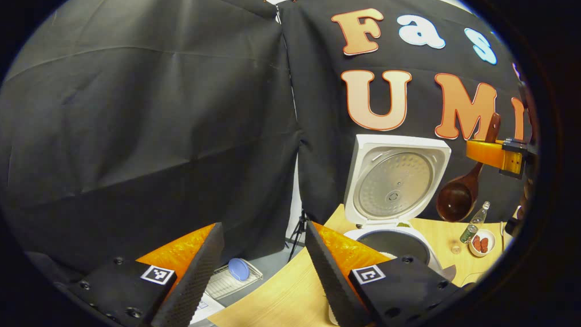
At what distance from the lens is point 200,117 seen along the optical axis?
1.673ft

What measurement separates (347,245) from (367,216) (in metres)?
0.36

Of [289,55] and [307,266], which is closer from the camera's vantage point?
[307,266]

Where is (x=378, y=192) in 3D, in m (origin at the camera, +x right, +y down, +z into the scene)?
(0.204, 0.076, 0.381)

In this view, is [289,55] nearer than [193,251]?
No

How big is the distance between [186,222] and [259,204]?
0.40 metres

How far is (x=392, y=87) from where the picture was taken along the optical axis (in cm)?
65.7

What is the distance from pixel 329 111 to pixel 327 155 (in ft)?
0.92

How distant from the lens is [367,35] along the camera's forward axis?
62.3 centimetres

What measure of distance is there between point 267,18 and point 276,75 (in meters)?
0.48

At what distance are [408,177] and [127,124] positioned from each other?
0.69 m

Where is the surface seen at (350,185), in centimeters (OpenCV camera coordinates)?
(12.8, 5.5, 37.4)

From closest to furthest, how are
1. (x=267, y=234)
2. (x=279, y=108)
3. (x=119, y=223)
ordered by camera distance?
(x=119, y=223), (x=279, y=108), (x=267, y=234)

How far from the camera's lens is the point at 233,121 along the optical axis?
2.098 ft

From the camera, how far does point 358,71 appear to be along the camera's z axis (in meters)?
0.74

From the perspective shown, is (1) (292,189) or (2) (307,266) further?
(1) (292,189)

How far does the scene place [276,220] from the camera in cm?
116.6

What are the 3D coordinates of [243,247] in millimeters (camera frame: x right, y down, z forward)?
(-274, 604, 1016)

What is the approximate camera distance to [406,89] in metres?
0.62

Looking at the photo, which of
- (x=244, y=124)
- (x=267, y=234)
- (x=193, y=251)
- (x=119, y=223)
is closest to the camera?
(x=193, y=251)

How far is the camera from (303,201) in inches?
47.10

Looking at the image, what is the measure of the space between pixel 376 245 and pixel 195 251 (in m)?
0.48

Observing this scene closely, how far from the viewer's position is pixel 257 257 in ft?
4.13
